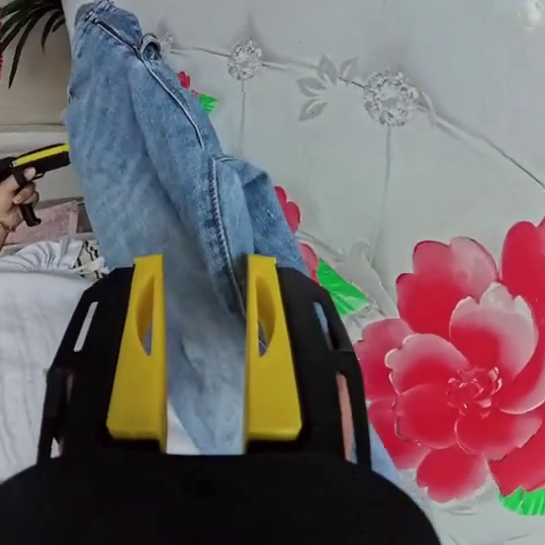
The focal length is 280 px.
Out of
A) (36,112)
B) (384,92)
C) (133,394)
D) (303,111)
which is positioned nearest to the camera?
(133,394)

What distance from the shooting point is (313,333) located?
0.09 metres

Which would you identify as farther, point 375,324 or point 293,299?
point 375,324

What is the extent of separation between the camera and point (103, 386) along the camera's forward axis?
0.197 ft

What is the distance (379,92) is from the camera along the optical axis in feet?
0.44

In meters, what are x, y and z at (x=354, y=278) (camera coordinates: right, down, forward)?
(0.048, 0.004, 0.168)

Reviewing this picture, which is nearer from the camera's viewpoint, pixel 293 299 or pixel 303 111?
pixel 293 299

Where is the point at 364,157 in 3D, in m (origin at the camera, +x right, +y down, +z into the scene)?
(0.053, -0.061, 0.149)

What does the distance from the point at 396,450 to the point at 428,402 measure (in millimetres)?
45

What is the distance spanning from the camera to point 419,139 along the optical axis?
132mm

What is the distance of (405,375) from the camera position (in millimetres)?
161

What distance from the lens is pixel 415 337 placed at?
15.5 cm

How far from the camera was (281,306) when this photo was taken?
0.305ft

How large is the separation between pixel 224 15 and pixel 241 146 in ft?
0.36

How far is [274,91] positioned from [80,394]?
0.628 ft

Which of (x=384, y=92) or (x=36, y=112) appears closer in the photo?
(x=384, y=92)

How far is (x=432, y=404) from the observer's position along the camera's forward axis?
0.504 feet

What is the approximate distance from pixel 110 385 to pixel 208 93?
21.3 cm

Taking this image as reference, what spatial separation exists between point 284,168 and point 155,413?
0.16 m

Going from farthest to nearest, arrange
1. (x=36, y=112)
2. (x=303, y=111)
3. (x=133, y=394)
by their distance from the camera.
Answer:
(x=36, y=112), (x=303, y=111), (x=133, y=394)

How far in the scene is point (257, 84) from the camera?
0.556 feet

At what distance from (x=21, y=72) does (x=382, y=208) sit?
1.77m

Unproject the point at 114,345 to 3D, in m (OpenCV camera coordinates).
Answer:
(-0.043, 0.021, 0.070)
